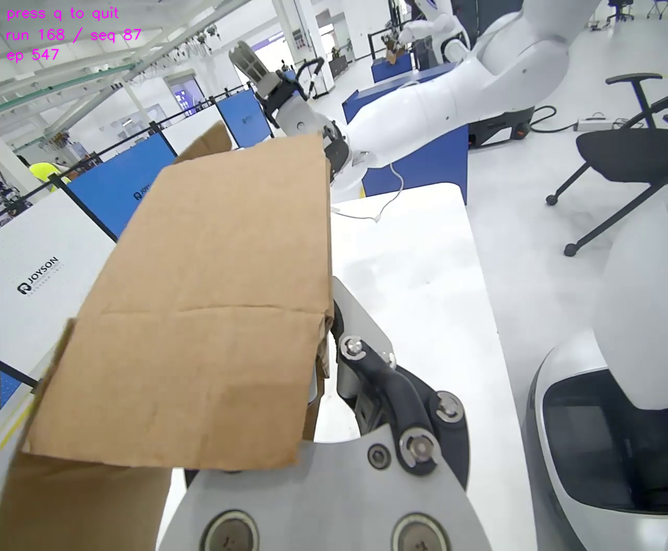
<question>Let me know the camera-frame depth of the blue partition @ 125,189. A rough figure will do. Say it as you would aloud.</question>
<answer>Two hundred sixty-four centimetres</answer>
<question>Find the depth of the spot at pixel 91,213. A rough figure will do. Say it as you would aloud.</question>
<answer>Two hundred thirty-two centimetres</answer>
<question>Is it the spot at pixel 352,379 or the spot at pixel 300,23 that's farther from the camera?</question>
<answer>The spot at pixel 300,23</answer>
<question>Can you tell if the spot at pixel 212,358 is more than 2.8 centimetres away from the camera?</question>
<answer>Yes</answer>
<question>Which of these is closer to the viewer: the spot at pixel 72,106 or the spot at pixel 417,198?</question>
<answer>The spot at pixel 417,198</answer>
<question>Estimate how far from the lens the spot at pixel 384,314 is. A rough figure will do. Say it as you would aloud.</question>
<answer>Forty-four centimetres</answer>
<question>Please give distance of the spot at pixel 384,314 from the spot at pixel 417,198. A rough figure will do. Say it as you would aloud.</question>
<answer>Thirty-nine centimetres</answer>
